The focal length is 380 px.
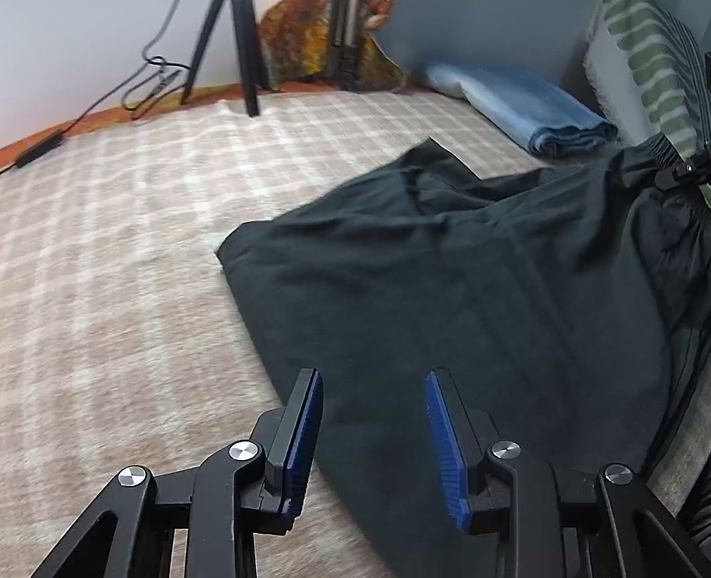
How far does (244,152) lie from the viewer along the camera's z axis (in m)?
0.33

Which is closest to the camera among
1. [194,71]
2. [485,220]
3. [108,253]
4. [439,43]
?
[108,253]

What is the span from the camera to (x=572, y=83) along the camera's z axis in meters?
0.74

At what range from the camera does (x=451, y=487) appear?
74 millimetres

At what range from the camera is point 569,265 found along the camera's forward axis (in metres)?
0.24

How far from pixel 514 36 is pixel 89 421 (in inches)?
33.34

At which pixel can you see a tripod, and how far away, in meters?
(239, 12), 0.318 meters

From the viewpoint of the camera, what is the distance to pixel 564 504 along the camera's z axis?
0.06m

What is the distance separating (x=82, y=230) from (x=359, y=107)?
34.5cm

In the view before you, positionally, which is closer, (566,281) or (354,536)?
(354,536)

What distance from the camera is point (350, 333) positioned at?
20.1 centimetres

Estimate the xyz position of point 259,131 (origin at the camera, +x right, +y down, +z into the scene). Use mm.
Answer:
(-99, -158, 354)

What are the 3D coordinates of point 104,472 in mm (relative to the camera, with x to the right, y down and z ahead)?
(-121, 88, 137)

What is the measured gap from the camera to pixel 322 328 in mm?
201

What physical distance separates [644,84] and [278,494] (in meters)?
0.93

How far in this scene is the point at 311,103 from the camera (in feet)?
1.39

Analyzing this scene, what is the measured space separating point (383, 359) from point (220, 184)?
197 mm

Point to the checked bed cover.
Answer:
(43, 273)

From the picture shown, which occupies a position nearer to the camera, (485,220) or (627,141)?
(485,220)
